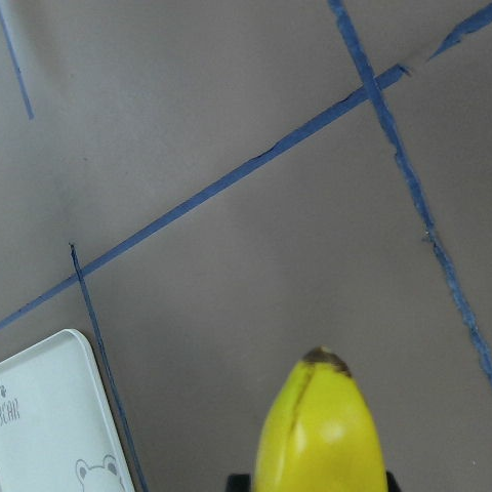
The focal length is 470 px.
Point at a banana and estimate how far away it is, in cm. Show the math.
Location: (319, 445)
Edges: (265, 419), (372, 419)
Span in pixels = 372 - 265 = 107 px
Actual span ≈ 3.0 cm
Depth = focal length * actual span / span in pixels = 470 * 3.0 / 107 = 13.2 cm
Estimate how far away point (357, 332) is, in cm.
35.1
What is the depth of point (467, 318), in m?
0.303
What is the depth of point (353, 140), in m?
0.338
